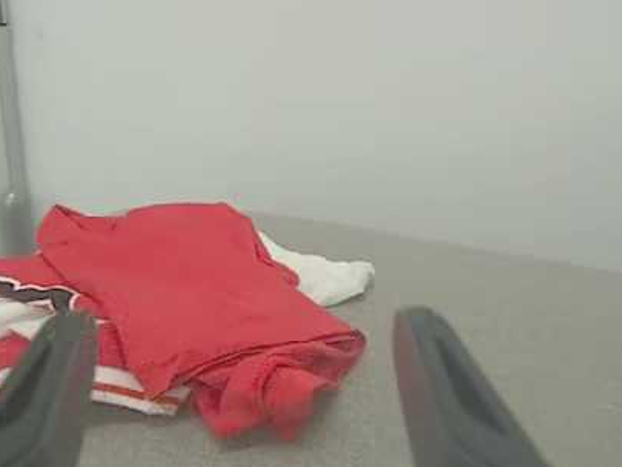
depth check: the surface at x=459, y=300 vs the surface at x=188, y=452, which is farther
From the camera's viewpoint, the farther of the surface at x=459, y=300 and the surface at x=188, y=452 is the surface at x=459, y=300.
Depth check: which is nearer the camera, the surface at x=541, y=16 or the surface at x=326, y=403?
The surface at x=541, y=16 and the surface at x=326, y=403 differ in depth, and the closer of them is the surface at x=326, y=403.
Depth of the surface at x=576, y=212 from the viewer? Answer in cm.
Seen from the camera, the surface at x=576, y=212 lies at a depth of 71.5 cm.
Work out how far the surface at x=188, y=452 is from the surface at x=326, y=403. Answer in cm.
The 3D distance between the surface at x=188, y=452 and the surface at x=326, y=403 comes to 7.0 cm.
